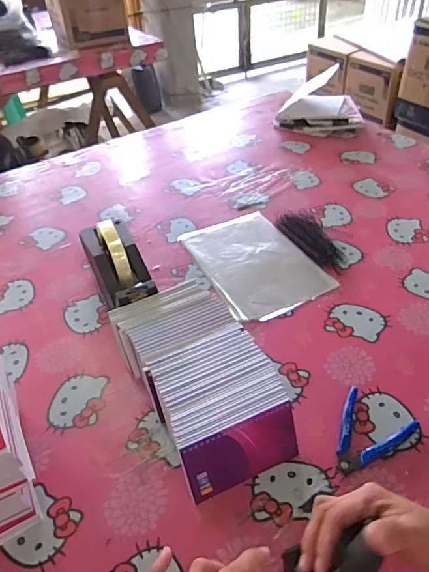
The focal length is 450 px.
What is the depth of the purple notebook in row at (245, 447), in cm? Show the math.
Opposite edges: (186, 478), (295, 427)
True span across the line of sight ~ 12.9 cm
Span in the image = sqrt((295 - 186)**2 + (478 - 427)**2) = 120 px
Distance = focal length * true span / span in the image = 450 * 12.9 / 120 = 48.4 cm
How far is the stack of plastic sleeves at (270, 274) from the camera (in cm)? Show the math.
Opposite edges: (190, 255), (341, 255)
True span across the line of sight ~ 26.6 cm
Span in the image = 341 - 190 = 151 px
Distance = focal length * true span / span in the image = 450 * 26.6 / 151 = 79.3 cm
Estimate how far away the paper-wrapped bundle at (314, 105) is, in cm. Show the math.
Opposite edges: (273, 121), (364, 121)
True span across the line of sight ~ 24.2 cm
Span in the image = 364 - 273 = 91 px
Distance = focal length * true span / span in the image = 450 * 24.2 / 91 = 119.7 cm
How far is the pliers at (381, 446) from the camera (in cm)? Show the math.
Opposite edges: (339, 469), (419, 423)
True span across the line of sight ~ 10.8 cm
Span in the image = sqrt((419 - 339)**2 + (469 - 423)**2) = 92 px
Distance = focal length * true span / span in the image = 450 * 10.8 / 92 = 52.8 cm
